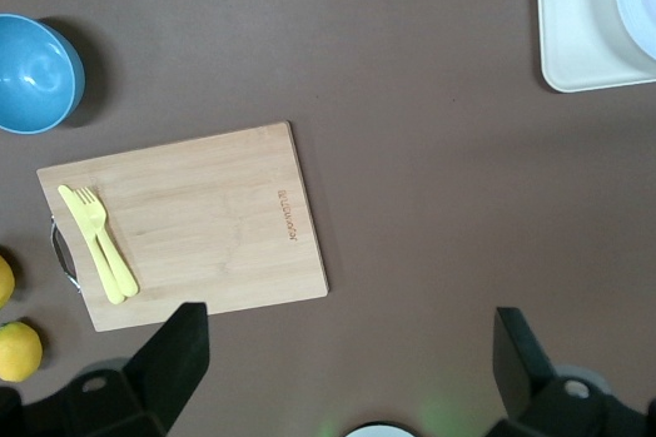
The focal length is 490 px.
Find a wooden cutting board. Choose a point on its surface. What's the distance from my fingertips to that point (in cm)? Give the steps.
Where the fingertips would meet: at (351, 334), depth ~ 16.4 cm
Wooden cutting board: at (212, 227), depth ~ 62.8 cm
Forward = object depth - fingertip depth = 62.8 - 16.4 = 46.4 cm
Right of the fingertips ~ -21.0 cm
Down from the fingertips ~ 3.7 cm
Total distance = sqrt(forward**2 + right**2 + down**2) = sqrt(46.4**2 + (-21.0)**2 + 3.7**2) = 51.1 cm
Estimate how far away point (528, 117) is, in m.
0.600
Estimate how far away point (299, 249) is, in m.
0.634
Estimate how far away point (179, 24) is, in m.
0.583
